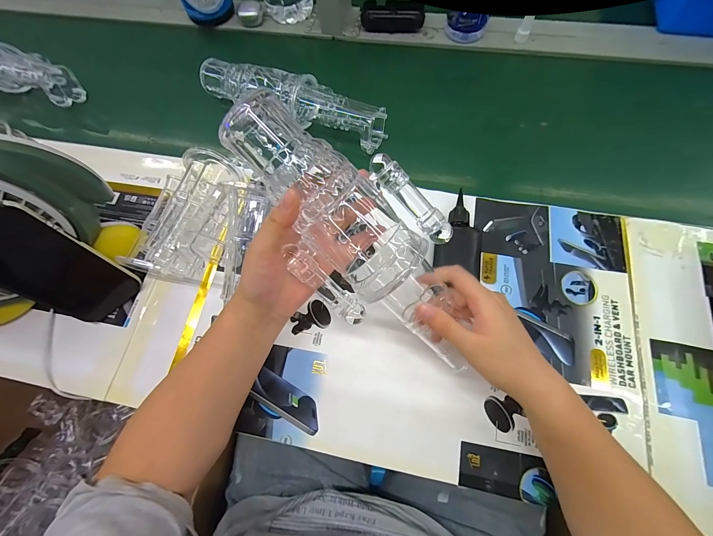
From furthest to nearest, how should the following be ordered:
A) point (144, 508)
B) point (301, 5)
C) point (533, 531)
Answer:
point (301, 5)
point (533, 531)
point (144, 508)

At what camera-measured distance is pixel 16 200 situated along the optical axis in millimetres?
281

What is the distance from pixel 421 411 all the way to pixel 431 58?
60.1cm

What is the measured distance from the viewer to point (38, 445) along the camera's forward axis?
0.550 meters

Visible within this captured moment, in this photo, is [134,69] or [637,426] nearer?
[637,426]

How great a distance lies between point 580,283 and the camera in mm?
365

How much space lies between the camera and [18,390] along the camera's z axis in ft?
1.675

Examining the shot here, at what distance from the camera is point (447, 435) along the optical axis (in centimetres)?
31.6

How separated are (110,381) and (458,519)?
47.0 centimetres

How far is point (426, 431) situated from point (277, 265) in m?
0.234

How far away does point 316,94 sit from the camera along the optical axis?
1.506 feet

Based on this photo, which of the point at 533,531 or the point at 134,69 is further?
the point at 134,69

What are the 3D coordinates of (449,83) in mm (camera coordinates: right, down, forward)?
(182, -362, 590)

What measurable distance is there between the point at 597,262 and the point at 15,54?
95.1cm

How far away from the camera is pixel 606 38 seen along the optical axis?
1.664ft

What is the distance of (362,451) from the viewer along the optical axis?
1.031 feet

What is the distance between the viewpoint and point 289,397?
1.101 feet

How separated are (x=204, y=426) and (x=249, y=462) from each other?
0.196 meters

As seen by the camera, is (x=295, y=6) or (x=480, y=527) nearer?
(x=480, y=527)

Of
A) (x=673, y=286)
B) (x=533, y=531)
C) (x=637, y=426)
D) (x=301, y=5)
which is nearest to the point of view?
(x=637, y=426)

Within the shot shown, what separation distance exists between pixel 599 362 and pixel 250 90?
57.0cm

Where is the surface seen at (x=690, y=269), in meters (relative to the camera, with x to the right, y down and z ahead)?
(0.400, 0.002, 0.362)

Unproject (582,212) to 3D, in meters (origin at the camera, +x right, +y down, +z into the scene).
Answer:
(0.297, -0.073, 0.396)
